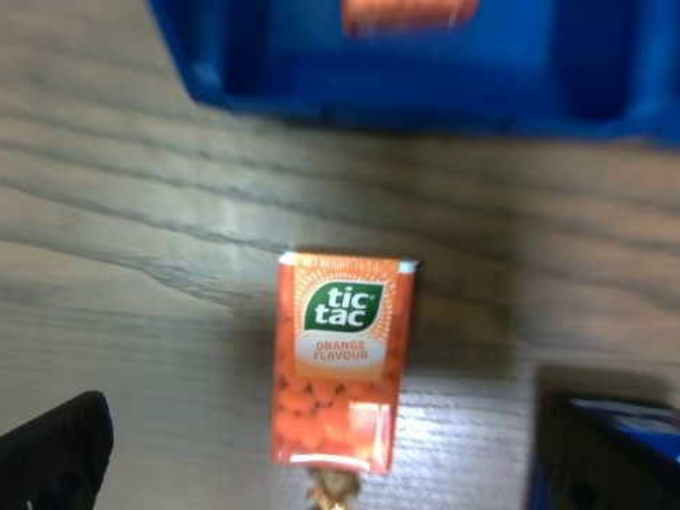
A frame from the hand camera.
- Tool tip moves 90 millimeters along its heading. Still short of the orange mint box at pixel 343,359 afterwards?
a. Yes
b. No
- b
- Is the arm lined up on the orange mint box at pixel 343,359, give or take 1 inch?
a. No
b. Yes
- b
